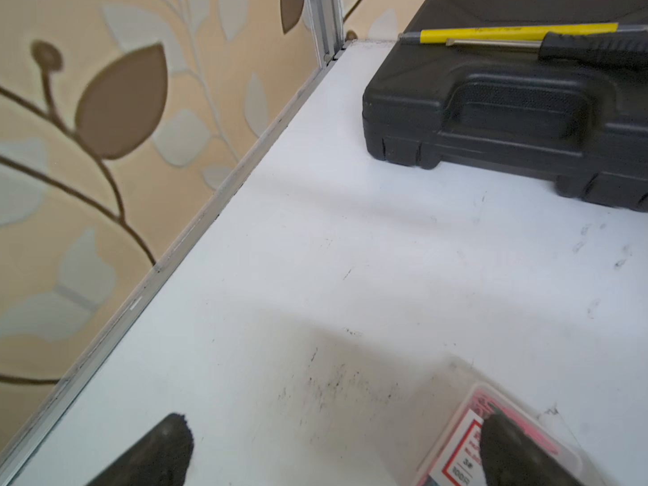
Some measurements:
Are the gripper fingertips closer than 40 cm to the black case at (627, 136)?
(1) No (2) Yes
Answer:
(2) Yes
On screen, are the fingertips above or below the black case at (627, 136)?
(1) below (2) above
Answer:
(1) below
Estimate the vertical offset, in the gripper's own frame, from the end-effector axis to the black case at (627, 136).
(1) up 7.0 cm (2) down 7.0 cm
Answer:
(1) up 7.0 cm
